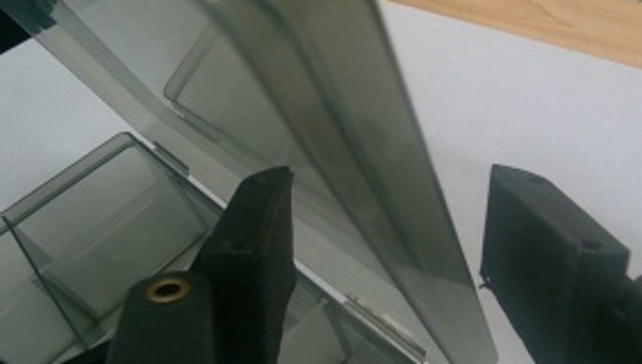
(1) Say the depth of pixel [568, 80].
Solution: Around 25.7 cm.
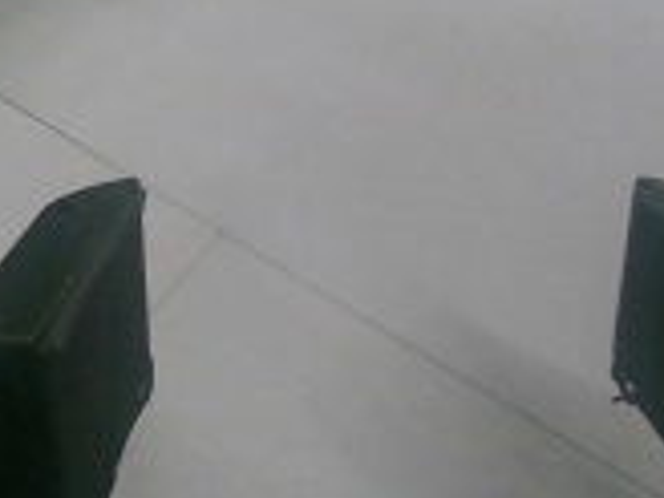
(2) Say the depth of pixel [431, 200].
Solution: Around 14.7 cm.
